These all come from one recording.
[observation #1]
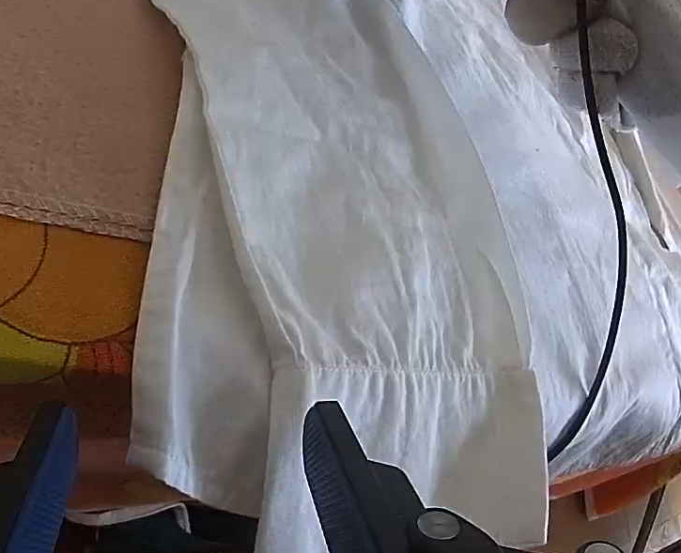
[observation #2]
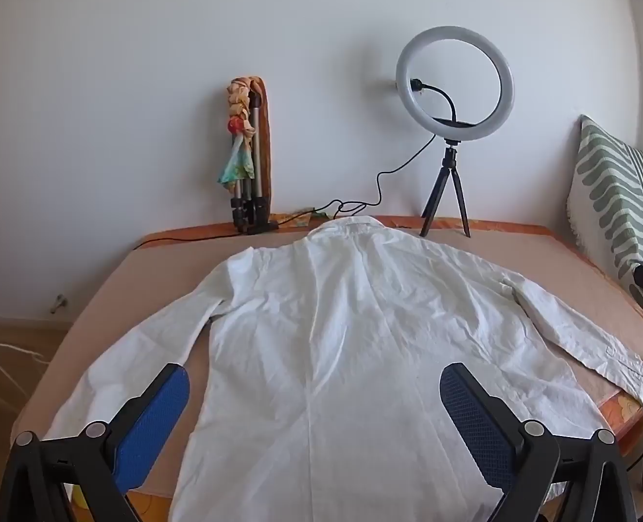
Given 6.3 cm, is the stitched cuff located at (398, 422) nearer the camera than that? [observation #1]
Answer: No
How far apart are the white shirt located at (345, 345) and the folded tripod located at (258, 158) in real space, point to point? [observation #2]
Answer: Around 42.5 cm
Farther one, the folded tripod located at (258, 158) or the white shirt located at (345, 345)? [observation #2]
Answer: The folded tripod
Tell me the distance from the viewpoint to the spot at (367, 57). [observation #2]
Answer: Around 52.0 cm
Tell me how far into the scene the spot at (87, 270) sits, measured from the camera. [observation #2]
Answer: Around 72.4 cm
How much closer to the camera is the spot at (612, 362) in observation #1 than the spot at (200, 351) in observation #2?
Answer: 5.6 cm
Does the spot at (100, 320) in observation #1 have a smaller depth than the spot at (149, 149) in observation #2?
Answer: Yes
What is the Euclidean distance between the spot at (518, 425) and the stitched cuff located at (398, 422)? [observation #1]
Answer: Around 4.9 cm
